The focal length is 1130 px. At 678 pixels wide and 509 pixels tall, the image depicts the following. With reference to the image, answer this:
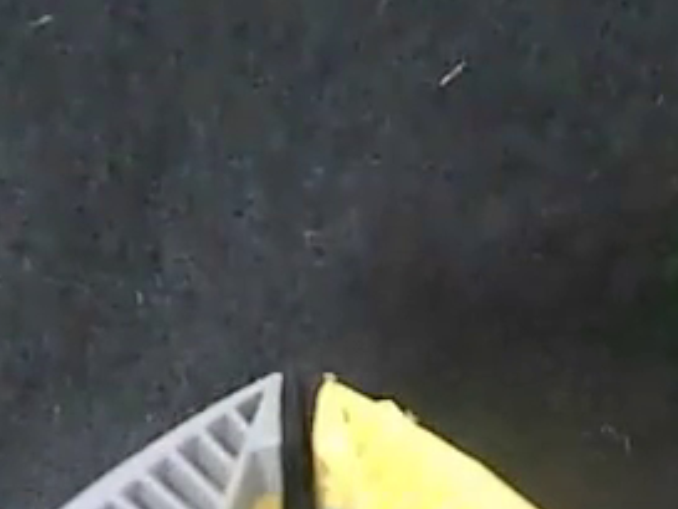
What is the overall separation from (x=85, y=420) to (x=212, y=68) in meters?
0.050

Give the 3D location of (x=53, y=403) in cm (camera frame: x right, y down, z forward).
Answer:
(-3.8, 2.0, 15.1)

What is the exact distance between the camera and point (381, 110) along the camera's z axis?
147 millimetres

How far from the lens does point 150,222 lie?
0.487ft

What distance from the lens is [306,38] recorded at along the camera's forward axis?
0.478 feet

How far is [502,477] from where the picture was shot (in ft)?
0.502

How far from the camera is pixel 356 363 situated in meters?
0.151

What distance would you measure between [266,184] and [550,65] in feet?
0.131

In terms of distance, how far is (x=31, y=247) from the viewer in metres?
0.149

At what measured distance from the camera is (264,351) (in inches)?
5.92

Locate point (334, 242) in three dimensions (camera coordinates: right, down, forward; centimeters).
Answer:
(-0.1, -0.2, 14.9)

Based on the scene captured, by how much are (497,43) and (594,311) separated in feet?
0.124

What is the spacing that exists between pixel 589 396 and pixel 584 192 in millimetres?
27

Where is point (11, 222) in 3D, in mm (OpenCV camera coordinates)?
(-43, -4, 148)

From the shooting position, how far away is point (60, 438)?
152mm

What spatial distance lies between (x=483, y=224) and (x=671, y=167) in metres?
0.026

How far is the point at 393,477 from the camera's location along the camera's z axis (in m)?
0.114
